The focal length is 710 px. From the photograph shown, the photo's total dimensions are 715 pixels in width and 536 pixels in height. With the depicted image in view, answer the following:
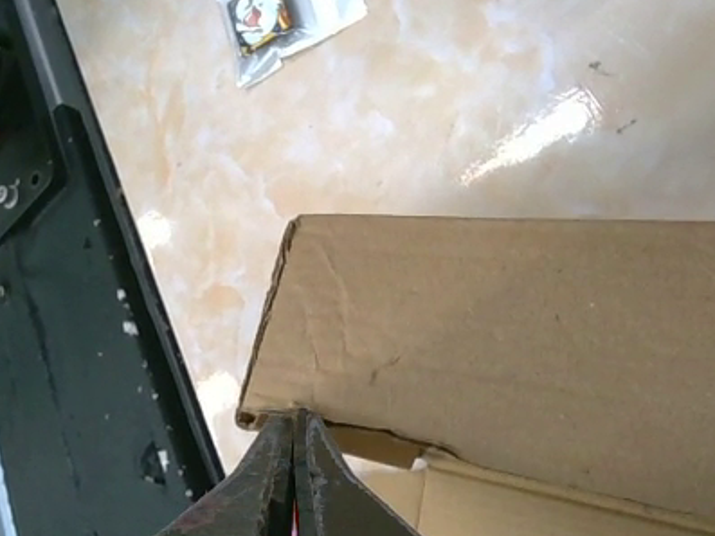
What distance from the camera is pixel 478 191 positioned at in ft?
0.809

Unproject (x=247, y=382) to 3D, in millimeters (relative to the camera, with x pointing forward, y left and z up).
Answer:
(158, 25, -26)

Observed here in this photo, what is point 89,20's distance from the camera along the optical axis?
1.277 feet

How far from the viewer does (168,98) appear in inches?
13.46

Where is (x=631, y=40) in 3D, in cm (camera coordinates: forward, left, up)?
(22.9, -8.4, 7.0)

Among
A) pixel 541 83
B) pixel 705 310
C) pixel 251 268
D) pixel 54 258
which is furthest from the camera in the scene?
pixel 54 258

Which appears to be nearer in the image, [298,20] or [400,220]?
[400,220]

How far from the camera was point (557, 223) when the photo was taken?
0.137 meters

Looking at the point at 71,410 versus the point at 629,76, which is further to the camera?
the point at 71,410

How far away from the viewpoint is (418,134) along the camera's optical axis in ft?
0.865

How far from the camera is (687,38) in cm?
22.1

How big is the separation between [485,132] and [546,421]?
5.74 inches

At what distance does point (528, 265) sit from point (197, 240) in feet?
0.675

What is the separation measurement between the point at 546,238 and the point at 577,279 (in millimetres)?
11

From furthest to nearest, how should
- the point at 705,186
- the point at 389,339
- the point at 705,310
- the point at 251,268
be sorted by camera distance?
the point at 251,268, the point at 705,186, the point at 389,339, the point at 705,310

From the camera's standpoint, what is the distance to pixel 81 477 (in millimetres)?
319

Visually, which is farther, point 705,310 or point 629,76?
point 629,76

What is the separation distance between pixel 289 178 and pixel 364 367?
160 mm

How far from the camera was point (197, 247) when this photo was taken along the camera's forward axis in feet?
1.028

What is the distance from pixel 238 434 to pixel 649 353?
0.196 meters

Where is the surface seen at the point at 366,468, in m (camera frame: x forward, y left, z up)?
(0.246, -0.003, -0.071)

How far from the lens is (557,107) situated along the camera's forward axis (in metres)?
0.238

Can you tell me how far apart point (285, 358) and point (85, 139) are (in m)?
0.271
